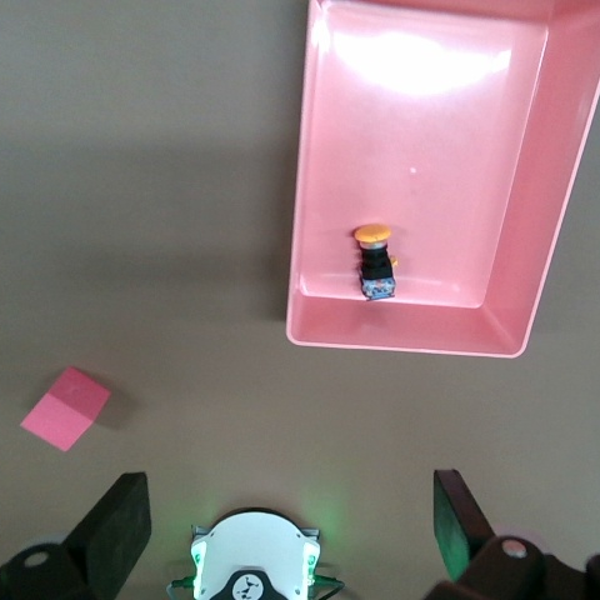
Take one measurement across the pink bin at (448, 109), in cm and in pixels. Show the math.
True size ~ 25.7 cm
Opposite edges: (301, 161), (572, 180)
Size in pixels = sqrt((572 - 301)**2 + (180 - 161)**2) = 272 px
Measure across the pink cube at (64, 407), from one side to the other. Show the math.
True size ~ 6.0 cm
Opposite edges: (47, 393), (88, 427)
Size in pixels = sqrt((88 - 47)**2 + (427 - 393)**2) = 53 px
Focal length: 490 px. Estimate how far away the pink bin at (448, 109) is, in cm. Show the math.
Distance from the camera = focal length * true size / size in pixels = 490 * 25.7 / 272 = 46.3 cm
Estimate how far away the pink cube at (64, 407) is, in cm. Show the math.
Distance from the camera = focal length * true size / size in pixels = 490 * 6.0 / 53 = 55.5 cm
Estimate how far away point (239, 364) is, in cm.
59.6
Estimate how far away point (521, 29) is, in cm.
45.3
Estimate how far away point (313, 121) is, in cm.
48.5
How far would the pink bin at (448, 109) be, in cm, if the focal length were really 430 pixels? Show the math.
Distance from the camera = focal length * true size / size in pixels = 430 * 25.7 / 272 = 40.6 cm
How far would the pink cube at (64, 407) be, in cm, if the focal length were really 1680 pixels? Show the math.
Distance from the camera = focal length * true size / size in pixels = 1680 * 6.0 / 53 = 190.2 cm
